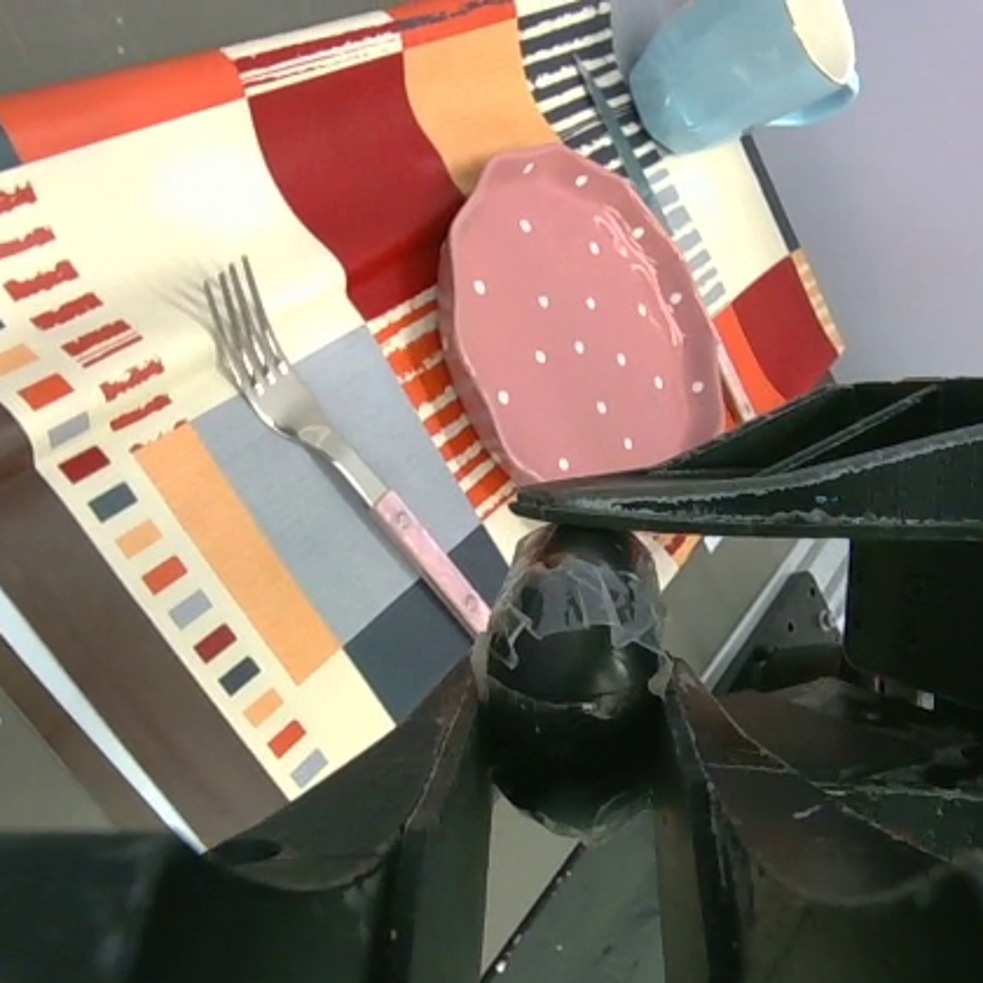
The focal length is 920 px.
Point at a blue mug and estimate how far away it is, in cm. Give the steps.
Pixel: (743, 71)
Endpoints: (630, 92), (849, 35)
Size in the image = sqrt((849 - 630)^2 + (92 - 35)^2) = 226 px
Physical size ≈ 12.6 cm
Distance from the camera = focal length * physical size / size in the image = 920 * 12.6 / 226 = 51.3 cm
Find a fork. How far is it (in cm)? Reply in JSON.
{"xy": [286, 387], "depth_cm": 34.0}
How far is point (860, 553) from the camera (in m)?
0.193
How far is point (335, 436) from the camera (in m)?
0.352
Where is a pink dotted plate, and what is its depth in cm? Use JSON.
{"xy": [579, 293], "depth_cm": 46.3}
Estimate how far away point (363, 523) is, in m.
0.359
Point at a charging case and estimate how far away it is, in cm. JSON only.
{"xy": [567, 644], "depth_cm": 11.9}
